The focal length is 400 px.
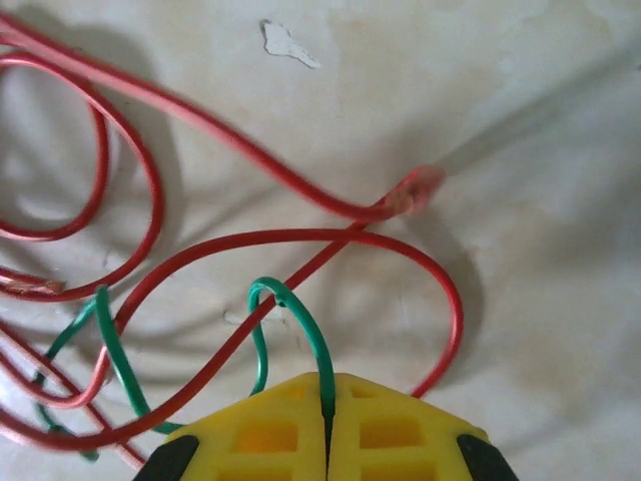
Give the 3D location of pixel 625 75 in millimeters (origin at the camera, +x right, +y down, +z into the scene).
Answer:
(74, -41, 95)

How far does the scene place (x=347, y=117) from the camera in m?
0.10

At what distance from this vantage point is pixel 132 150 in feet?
0.35

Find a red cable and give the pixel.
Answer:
(299,235)

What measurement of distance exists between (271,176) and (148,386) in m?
0.08

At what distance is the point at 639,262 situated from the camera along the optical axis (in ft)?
0.35

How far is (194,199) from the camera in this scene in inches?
4.30

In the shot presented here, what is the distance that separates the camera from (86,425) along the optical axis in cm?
13.0

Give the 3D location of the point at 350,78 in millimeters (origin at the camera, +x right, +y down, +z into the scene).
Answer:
(7, -42, 99)

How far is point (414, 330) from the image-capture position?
11.4 cm

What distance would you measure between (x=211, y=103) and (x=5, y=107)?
0.189 ft

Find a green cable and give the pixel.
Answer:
(302, 317)

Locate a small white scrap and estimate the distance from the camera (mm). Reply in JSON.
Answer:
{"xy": [288, 44], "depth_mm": 98}

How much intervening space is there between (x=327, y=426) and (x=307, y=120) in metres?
0.07

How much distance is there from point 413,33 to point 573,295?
0.270 feet

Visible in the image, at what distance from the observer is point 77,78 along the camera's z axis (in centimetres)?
10.3

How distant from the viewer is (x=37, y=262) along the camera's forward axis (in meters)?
0.12
